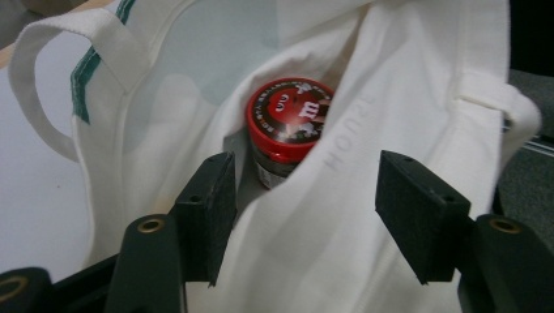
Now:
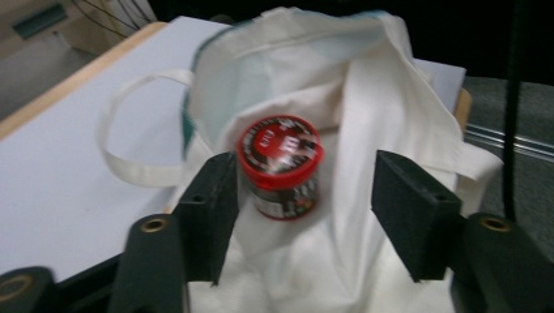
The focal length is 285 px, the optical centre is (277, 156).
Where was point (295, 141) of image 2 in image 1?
[314, 106]
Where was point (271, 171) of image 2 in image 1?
[287, 139]
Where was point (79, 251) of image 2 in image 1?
[48, 232]
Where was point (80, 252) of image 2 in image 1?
[50, 234]
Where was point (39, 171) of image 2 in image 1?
out of view
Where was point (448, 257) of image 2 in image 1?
on the gripper
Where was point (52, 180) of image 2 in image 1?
[11, 150]
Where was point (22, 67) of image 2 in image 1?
out of view
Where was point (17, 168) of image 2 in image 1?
out of view
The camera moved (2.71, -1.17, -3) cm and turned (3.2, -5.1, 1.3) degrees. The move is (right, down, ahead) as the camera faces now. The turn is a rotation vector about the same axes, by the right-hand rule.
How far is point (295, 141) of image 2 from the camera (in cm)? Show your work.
In image 1: (314, 106)
Lens distortion: small
Without the rotation = (314, 106) rotated by (-3.2, 5.1, -1.3) degrees = (339, 121)
Disparity in x = 339 - 295 = 44 px
Pixels from centre = 339 - 277 = 62 px
Depth = (focal length * move right - pixels from centre * move ahead) / disparity = (285 * 2.71 - 62 * (-3)) / 44 = (772.35 - (-186)) / 44 = 958.35 / 44 = 21.8 cm
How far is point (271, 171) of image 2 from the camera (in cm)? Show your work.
In image 1: (287, 139)
Lens distortion: small
Without the rotation = (287, 139) rotated by (-3.2, 5.1, -1.3) degrees = (312, 154)
Disparity in x = 312 - 271 = 41 px
Pixels from centre = 312 - 277 = 35 px
Depth = (focal length * move right - pixels from centre * move ahead) / disparity = (285 * 2.71 - 35 * (-3)) / 41 = (772.35 - (-105)) / 41 = 877.35 / 41 = 21.4 cm
